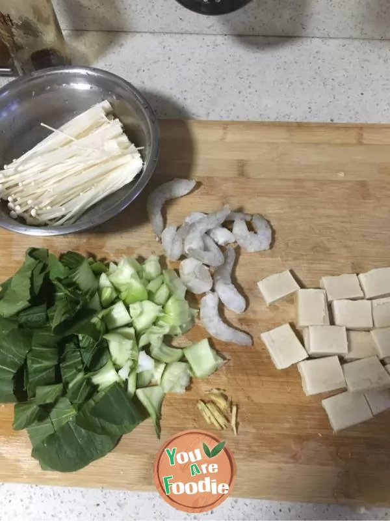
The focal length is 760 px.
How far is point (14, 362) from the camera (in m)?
0.659
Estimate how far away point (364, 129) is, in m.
0.779
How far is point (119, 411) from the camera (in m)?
0.659
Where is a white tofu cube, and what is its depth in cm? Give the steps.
Position in the image: (346, 410)
Edges: (326, 411), (369, 408)
Apparent size = sqrt((369 - 326)^2 + (411 - 408)^2) = 43 px
Physical size: about 3.8 cm
Distance = focal length * physical size / apparent size = 760 * 3.8 / 43 = 67.2 cm
